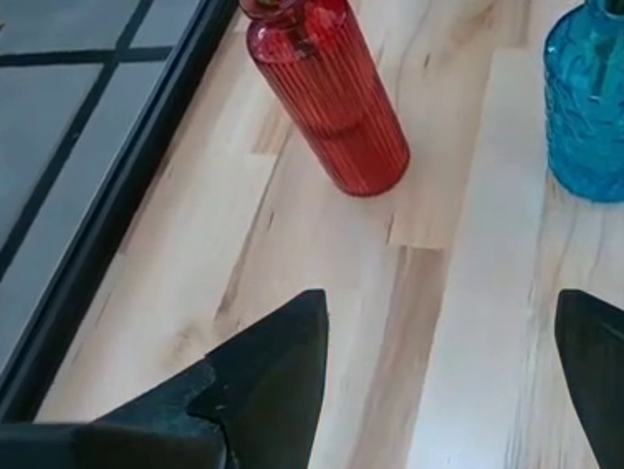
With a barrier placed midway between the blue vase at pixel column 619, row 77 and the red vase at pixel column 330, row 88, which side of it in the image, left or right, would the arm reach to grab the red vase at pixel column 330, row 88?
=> left
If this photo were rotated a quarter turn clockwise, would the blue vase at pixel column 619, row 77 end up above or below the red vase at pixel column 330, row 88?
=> below
